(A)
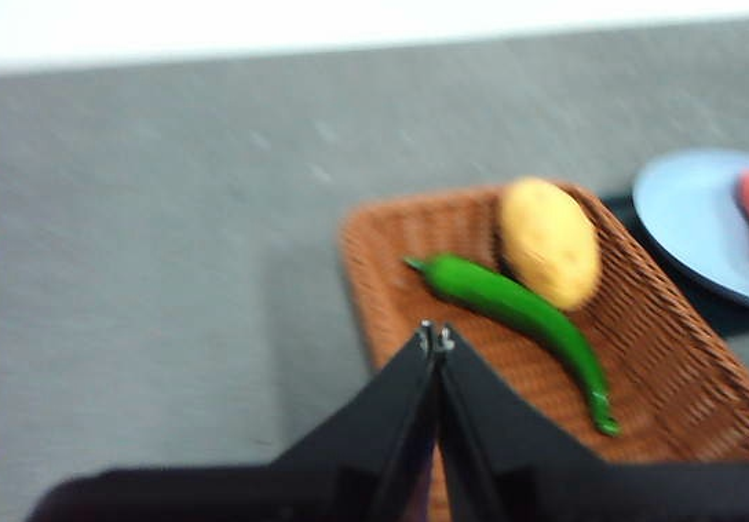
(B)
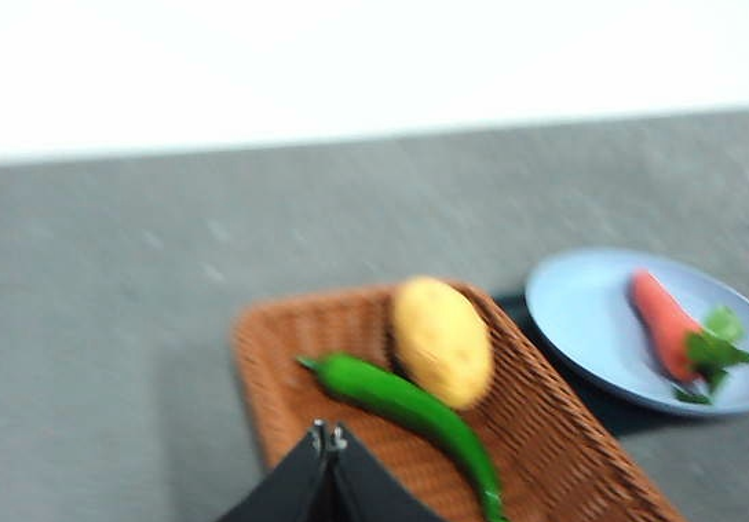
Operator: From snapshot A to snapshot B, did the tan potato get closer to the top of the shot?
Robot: no
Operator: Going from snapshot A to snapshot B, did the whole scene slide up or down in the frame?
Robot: down
